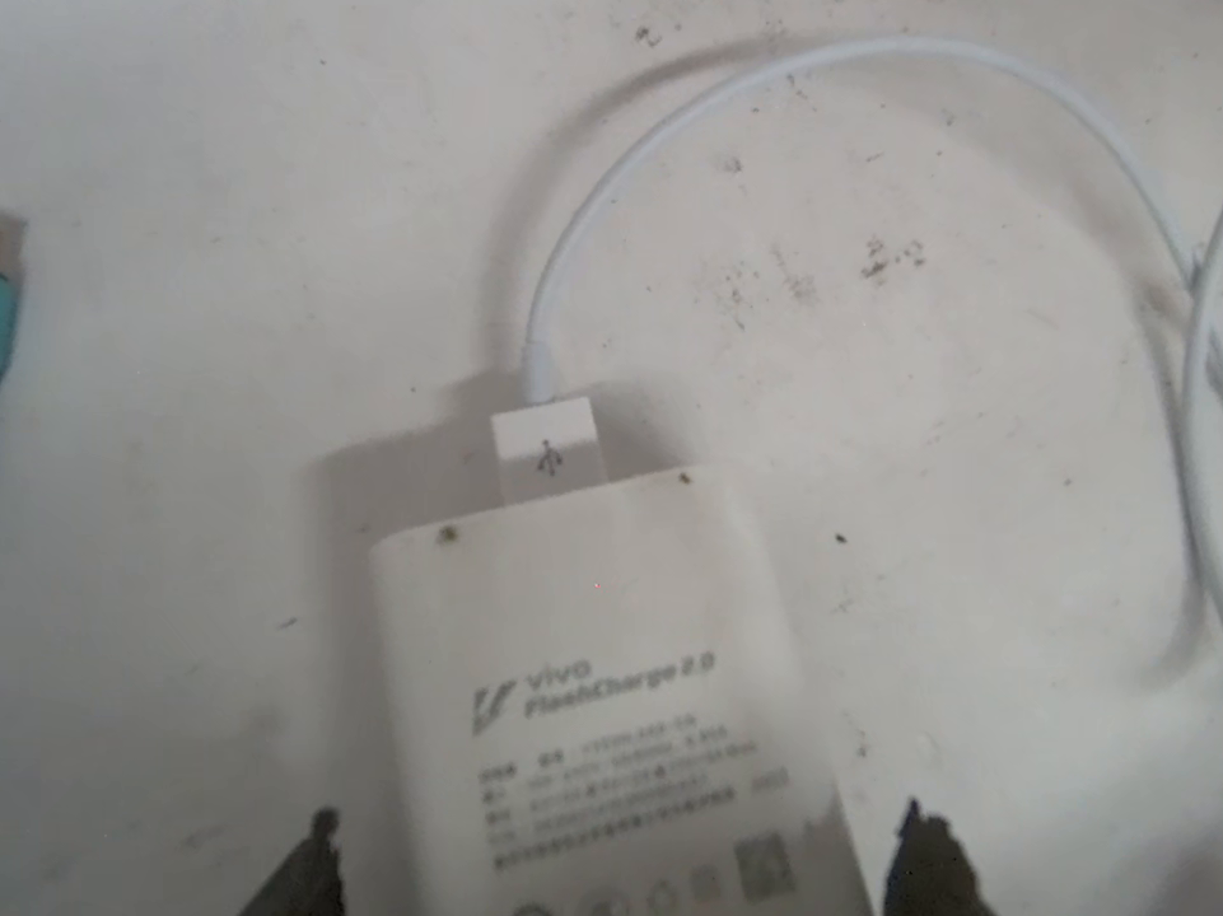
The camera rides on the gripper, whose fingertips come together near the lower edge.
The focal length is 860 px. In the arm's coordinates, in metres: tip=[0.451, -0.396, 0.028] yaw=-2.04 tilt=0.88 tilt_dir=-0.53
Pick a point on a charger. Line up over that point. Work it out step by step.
Charger: pixel (619, 762)
Going straight down, the gripper lands at: (599, 880)
Error right in the picture ≈ 0.000 m
Error up in the picture ≈ 0.010 m
Picture right, in the arm's axes = (cos(yaw), sin(yaw)) = (cos(-2.04), sin(-2.04)) = (-0.452, -0.892)
Picture up, in the arm's axes = (-sin(yaw), cos(yaw)) = (0.892, -0.452)
Move = error right × picture right + error up × picture up = 0.000 × (-0.452, -0.892) + 0.010 × (0.892, -0.452) = (0.009, -0.005) m
New position = tip + move = (0.451, -0.396) + (0.009, -0.005) = (0.460, -0.401) m
Length of the move = √(0.009² + (-0.005)²) = 0.010 m
Lined up before moving (within 0.02 m)? 0.010 < 0.02, so yes
